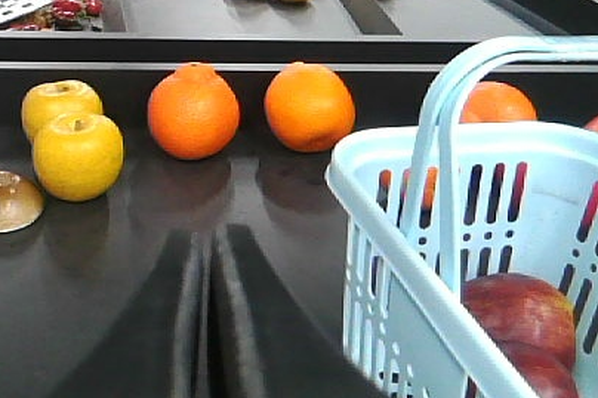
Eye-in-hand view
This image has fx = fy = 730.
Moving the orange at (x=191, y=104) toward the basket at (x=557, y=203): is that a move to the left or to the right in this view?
Right
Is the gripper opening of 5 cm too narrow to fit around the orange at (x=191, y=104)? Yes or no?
Yes
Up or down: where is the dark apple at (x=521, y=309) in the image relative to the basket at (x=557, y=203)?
Down
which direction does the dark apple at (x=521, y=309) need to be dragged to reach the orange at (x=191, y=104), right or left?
Left
